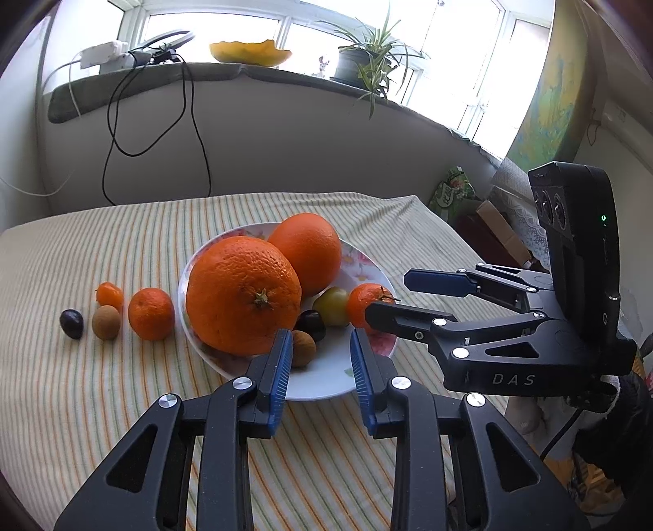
the green fruit_width (centimeters):
2.6
green bag position in the image:
(453,192)
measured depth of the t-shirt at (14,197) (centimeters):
not in frame
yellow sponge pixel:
yellow sponge not visible
pixel of the brown fruit:
(304,347)
the small orange fruit at (109,295) depth estimate (centimeters):
14.5
